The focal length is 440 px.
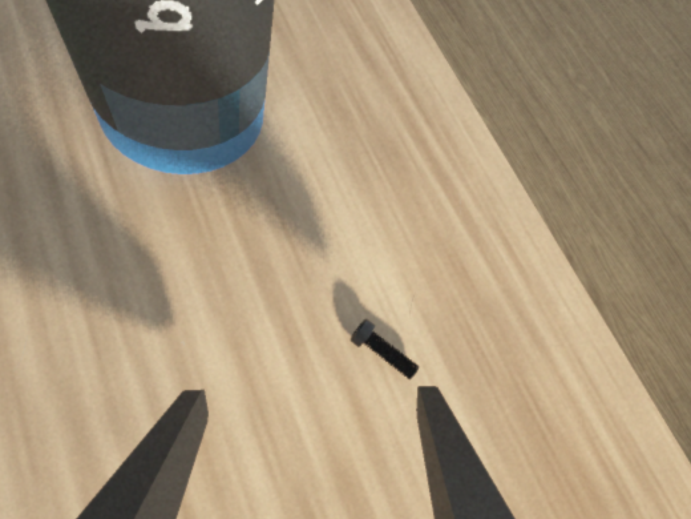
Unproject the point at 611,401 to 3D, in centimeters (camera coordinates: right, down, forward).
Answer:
(9.9, 5.3, 16.5)

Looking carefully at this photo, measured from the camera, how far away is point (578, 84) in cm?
156.4

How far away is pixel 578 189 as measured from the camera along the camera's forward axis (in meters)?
1.381

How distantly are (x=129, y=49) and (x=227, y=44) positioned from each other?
0.023 metres

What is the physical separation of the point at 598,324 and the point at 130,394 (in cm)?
17.0

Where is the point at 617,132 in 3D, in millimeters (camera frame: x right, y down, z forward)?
(942, -440, 1519)

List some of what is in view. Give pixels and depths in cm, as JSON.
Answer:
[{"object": "bolt", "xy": [383, 349], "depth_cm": 14.5}]

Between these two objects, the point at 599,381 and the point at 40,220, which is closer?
the point at 40,220

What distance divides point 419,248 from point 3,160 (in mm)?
145

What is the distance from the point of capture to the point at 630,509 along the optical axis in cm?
15.2

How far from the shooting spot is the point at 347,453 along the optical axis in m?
0.138

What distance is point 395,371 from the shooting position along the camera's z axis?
0.494 feet

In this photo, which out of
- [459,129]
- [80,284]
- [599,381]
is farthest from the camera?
[459,129]

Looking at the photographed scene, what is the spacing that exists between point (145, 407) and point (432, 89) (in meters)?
0.171

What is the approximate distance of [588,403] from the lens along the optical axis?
0.533ft

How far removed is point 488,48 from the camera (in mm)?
1524

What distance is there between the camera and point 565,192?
1364 millimetres
